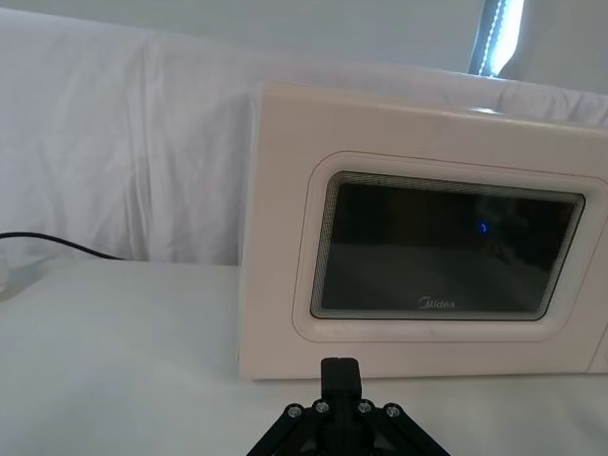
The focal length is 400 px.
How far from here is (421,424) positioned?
0.323 meters

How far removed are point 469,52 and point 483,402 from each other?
2.405 ft

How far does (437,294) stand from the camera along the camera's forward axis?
34.2 centimetres

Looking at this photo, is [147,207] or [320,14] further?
[320,14]

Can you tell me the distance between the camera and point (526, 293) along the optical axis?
35.7 centimetres

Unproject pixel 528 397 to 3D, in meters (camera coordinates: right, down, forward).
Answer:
(0.209, 0.159, 0.366)

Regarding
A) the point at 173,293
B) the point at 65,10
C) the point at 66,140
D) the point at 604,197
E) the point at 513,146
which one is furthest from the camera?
the point at 65,10

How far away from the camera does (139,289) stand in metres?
0.488

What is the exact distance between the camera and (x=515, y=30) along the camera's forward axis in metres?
0.811

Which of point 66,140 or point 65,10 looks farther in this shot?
point 65,10

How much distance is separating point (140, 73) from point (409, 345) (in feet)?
1.577

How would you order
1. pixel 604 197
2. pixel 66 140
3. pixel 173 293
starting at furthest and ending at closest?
pixel 66 140
pixel 173 293
pixel 604 197

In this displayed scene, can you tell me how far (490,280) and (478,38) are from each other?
2.231 ft

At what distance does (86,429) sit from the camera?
0.290m

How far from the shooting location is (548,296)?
14.26 inches

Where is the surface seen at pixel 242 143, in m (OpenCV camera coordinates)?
(-0.089, -0.123, 0.588)

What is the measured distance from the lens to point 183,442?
28.7 cm

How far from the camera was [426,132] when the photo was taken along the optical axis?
281mm

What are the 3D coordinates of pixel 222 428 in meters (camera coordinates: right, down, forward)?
(-0.061, 0.150, 0.302)

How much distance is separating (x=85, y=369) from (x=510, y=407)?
1.224ft

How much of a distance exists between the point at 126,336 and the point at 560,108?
708 mm

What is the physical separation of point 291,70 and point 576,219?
1.324ft

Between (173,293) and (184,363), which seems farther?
(173,293)
